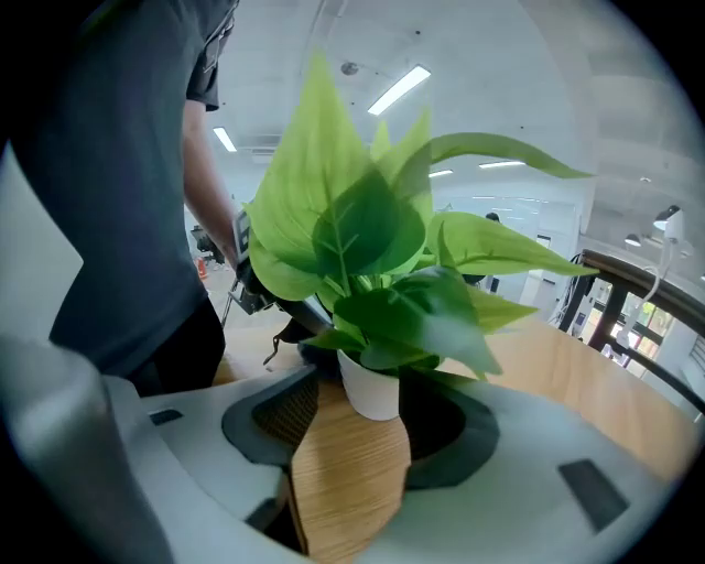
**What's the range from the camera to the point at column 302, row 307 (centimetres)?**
17.6 centimetres

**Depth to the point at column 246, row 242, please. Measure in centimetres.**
18.3 centimetres

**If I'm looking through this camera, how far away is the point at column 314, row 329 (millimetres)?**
181 millimetres

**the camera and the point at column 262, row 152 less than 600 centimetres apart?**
yes

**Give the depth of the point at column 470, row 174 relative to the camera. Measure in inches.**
149.2 inches

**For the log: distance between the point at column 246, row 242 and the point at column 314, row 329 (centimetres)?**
13.8 centimetres

